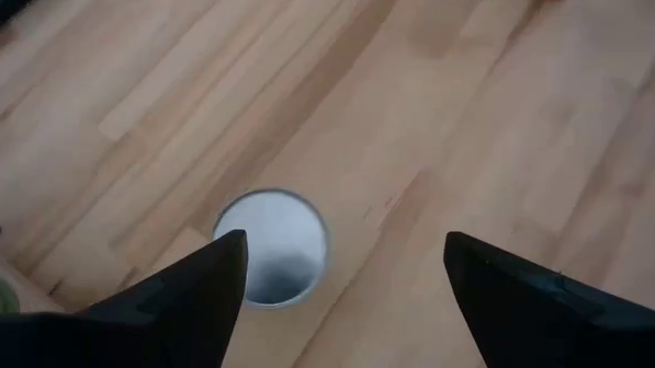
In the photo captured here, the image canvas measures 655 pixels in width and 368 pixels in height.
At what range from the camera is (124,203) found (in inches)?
11.42

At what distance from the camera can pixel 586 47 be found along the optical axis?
387 mm

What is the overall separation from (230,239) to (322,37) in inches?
11.92

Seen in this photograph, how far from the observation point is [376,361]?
282 millimetres

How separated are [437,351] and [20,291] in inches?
11.98

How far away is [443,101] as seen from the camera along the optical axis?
349 millimetres

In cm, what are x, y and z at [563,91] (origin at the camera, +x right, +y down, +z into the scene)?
(24.3, -9.5, 36.9)

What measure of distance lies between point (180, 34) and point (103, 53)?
0.233 feet

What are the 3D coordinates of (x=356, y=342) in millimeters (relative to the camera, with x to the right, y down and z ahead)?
(23, 127, 284)

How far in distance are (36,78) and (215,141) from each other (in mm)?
169

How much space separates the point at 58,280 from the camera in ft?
0.883

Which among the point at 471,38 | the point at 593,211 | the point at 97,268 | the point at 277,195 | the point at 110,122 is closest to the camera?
the point at 277,195

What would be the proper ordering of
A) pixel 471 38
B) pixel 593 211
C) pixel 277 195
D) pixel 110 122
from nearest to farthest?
pixel 277 195
pixel 110 122
pixel 593 211
pixel 471 38

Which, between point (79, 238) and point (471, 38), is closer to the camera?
point (79, 238)

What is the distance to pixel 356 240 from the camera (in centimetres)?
30.5

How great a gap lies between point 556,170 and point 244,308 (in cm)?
31.5

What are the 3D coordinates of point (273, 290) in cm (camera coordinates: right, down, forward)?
(-3.0, 5.9, 19.5)

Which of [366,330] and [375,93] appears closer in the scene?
[366,330]

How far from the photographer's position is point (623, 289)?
32.1 cm

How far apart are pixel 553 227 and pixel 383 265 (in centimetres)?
16.6

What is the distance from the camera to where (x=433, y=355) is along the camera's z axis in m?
0.288

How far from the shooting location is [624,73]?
38.4 centimetres

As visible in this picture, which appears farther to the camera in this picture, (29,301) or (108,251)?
(108,251)
